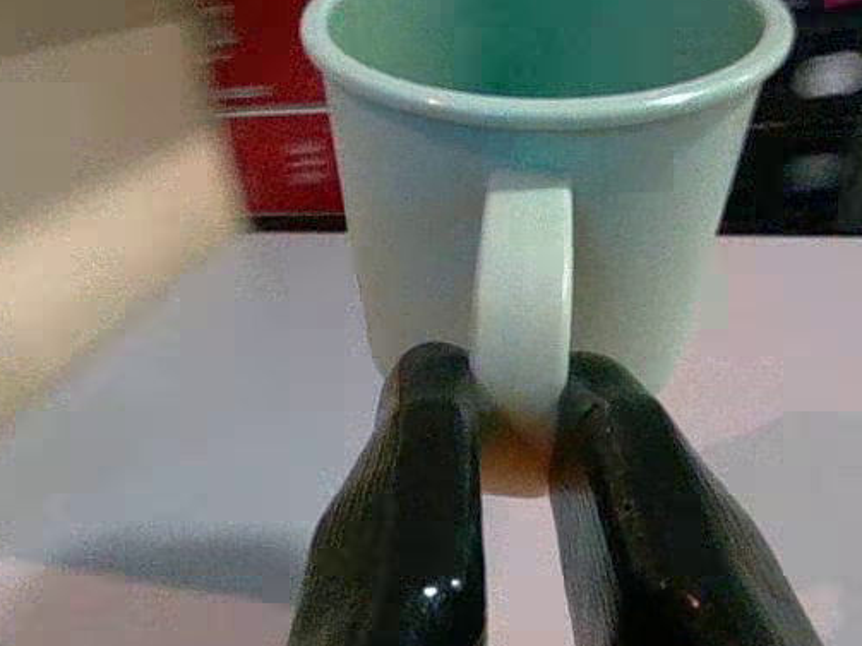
What's the handle seen at column 525, row 256's width (cm)? Format: JSON
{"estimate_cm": 1.1}
length the handle seen at column 525, row 256 please
I need it in cm. Format: JSON
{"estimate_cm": 3.3}
